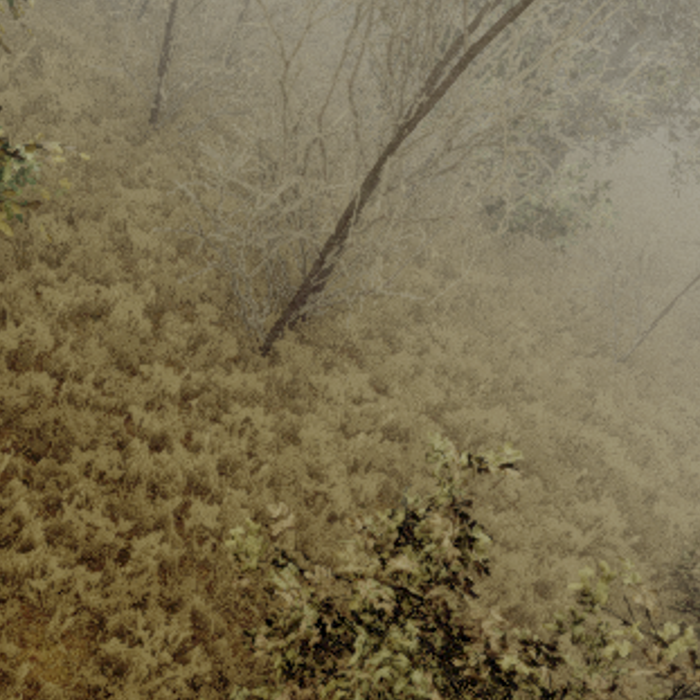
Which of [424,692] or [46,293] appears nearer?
[424,692]

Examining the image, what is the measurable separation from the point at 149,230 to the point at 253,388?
3659 mm

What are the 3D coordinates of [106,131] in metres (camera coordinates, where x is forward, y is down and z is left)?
(12.07, -3.83, 4.28)

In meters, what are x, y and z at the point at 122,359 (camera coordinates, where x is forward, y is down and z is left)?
(8.05, 0.10, 2.65)

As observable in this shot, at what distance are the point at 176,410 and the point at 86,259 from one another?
2832mm

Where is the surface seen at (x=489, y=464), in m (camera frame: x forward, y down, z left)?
(3.83, 0.58, -0.68)

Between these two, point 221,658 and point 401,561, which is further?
point 221,658

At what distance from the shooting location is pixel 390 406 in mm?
9494

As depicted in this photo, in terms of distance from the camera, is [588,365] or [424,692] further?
[588,365]

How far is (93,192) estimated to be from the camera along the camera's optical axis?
10.7m

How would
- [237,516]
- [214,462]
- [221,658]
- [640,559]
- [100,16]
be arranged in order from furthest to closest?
[100,16] → [640,559] → [214,462] → [237,516] → [221,658]

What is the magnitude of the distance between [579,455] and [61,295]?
7710 millimetres

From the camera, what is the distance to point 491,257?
15.1 metres

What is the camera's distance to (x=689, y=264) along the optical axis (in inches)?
838

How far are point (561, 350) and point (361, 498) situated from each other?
584cm

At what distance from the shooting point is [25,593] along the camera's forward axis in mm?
5588

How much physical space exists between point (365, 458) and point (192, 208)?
189 inches

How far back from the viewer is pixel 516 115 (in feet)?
26.9

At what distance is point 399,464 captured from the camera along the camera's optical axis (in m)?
8.61

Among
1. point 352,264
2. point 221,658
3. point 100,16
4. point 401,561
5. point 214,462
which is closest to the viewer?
point 401,561

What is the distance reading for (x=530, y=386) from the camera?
40.0ft

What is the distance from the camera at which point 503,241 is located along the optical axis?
672 inches

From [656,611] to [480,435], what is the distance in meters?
6.34
